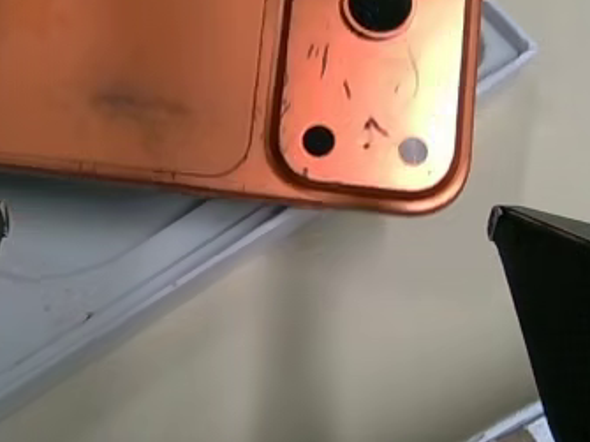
Which is farther from the spot the photo was taken from, the surface at (80, 347) or the surface at (571, 319)?
Answer:
surface at (80, 347)
Which is farther from the spot the photo was taken from, the surface at (550, 85) or the surface at (120, 182)?
Answer:
surface at (550, 85)
Which is farther from the spot the photo was taken from, the surface at (138, 198) or the surface at (125, 143)?
Answer:
surface at (138, 198)
How far away from the viewer does the surface at (289, 117) sit in cm? Leave out the unit.
Answer:
14
How far is the surface at (120, 182) located from the surface at (550, 85) in cm? Leave out the unit.
Answer:
13
